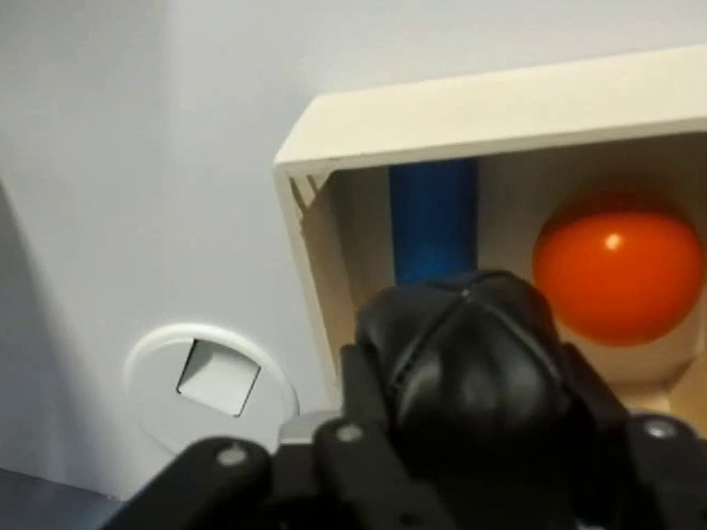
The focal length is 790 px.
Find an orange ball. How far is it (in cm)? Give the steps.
Location: (620, 258)
Edge pixels: (619, 210), (619, 345)
Size in pixels = 345 - 210 = 135 px
Actual size: about 4.2 cm
Distance from the camera = focal length * actual size / size in pixels = 790 * 4.2 / 135 = 24.6 cm
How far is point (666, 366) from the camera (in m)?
0.289
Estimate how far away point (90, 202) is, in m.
0.321
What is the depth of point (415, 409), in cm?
14.2
